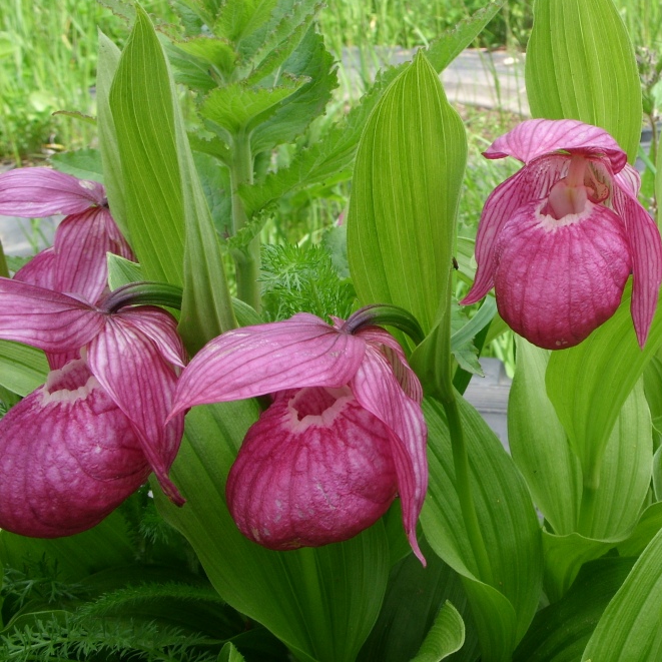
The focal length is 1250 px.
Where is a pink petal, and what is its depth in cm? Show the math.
Position in the image: (399, 433)
Endpoints: (369, 345), (425, 561)
Size in the image = sqrt((425 - 369)**2 + (561 - 345)**2) = 223 px
True size ~ 7.2 cm
Depth = focal length * true size / size in the image = 1250 * 7.2 / 223 = 40.4 cm
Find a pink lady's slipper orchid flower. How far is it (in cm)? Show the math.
Position in the image: (317, 428)
Endpoints: (251, 325), (422, 560)
Size in the image = sqrt((422 - 251)**2 + (560 - 325)**2) = 291 px
True size ~ 9.3 cm
Depth = focal length * true size / size in the image = 1250 * 9.3 / 291 = 39.9 cm
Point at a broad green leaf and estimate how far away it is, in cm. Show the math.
Position in the image: (408, 196)
Endpoints: (400, 304), (420, 54)
Size in the image = sqrt((420 - 400)**2 + (304 - 54)**2) = 251 px
True size ~ 8.8 cm
Depth = focal length * true size / size in the image = 1250 * 8.8 / 251 = 43.8 cm
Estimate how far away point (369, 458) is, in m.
0.402
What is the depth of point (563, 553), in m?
0.514
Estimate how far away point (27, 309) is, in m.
0.399
